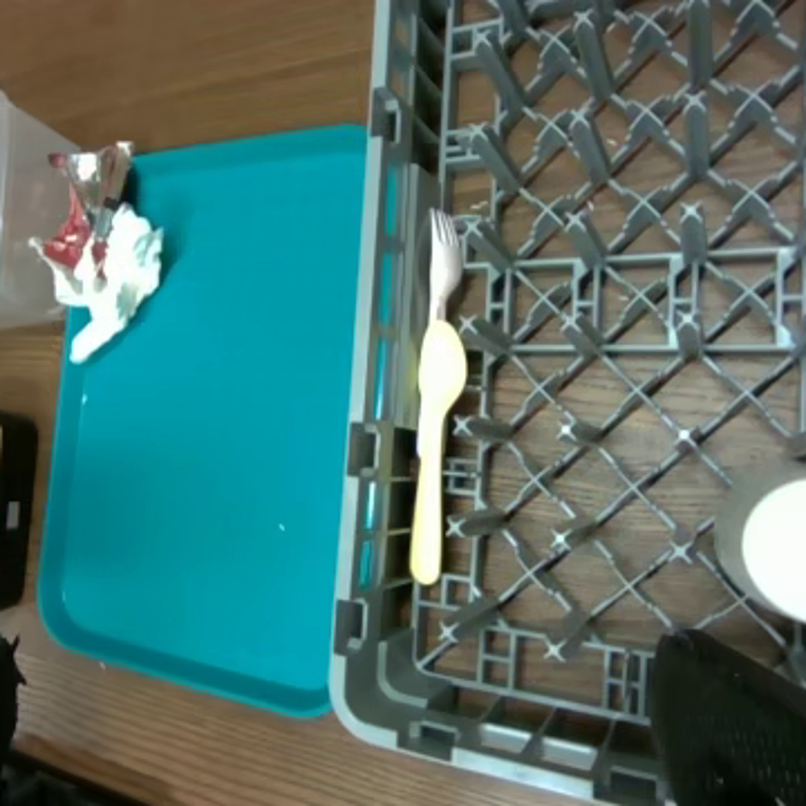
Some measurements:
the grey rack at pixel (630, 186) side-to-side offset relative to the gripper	Right: 17.4cm.
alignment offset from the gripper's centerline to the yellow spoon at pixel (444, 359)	Right: 6.4cm, then down: 8.3cm.
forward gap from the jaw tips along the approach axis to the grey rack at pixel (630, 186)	37.0cm.
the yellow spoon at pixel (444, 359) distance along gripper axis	32.3cm.
